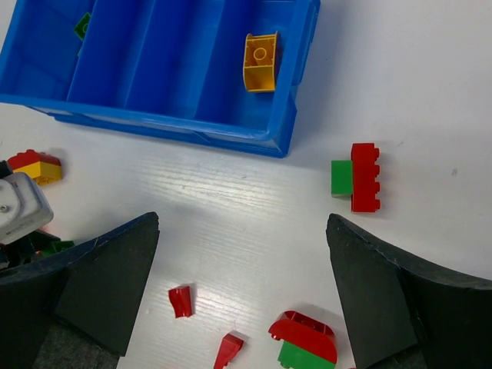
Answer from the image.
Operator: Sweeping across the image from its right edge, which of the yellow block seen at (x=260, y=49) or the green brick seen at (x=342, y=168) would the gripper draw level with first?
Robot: the green brick
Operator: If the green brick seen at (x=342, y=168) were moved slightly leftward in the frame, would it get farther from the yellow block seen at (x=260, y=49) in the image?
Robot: no
